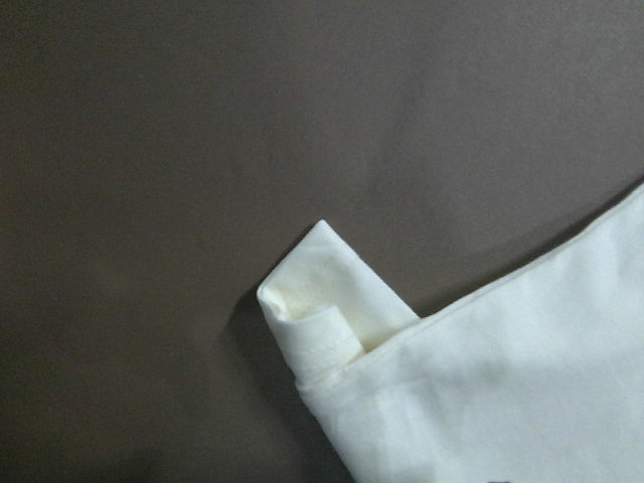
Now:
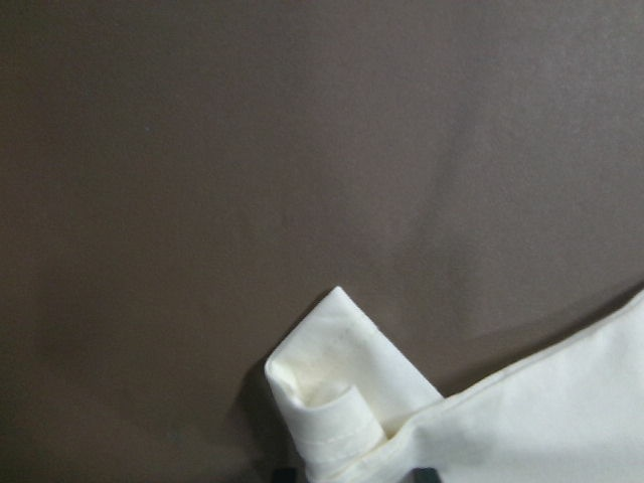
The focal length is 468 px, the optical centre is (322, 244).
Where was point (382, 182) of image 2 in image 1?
[359, 123]
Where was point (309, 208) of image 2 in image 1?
[293, 148]
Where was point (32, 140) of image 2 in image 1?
[35, 88]
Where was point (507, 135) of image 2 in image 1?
[473, 78]
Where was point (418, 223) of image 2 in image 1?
[392, 161]
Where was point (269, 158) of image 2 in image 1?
[255, 102]
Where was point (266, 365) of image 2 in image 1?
[258, 291]
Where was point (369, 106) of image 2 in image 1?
[346, 52]
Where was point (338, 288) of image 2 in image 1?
[322, 221]
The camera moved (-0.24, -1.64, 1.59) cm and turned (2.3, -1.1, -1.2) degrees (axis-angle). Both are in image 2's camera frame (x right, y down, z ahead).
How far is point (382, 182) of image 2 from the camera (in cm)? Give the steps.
In image 1: (359, 123)
Lens distortion: small
Corrected for the turn = (359, 123) rotated by (-2.3, 1.1, 1.2) degrees = (370, 144)
Parallax in y = 144 − 182 = -38 px
Pixels from centre = 144 − 244 = -100 px
Depth = (focal length × move down − pixels from centre × move ahead) ÷ parallax = (468 × (-1.64) − (-100) × 1.59) ÷ (-38) = (-767.52 − (-159)) ÷ (-38) = -608.52 ÷ (-38) = 16.0 cm
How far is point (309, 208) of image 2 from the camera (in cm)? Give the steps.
In image 1: (293, 148)
Lens distortion: small
Corrected for the turn = (293, 148) rotated by (-2.3, 1.1, 1.2) degrees = (304, 167)
Parallax in y = 167 − 208 = -41 px
Pixels from centre = 167 − 244 = -77 px
Depth = (focal length × move down − pixels from centre × move ahead) ÷ parallax = (468 × (-1.64) − (-77) × 1.59) ÷ (-41) = (-767.52 − (-122.43)) ÷ (-41) = -645.09 ÷ (-41) = 15.7 cm
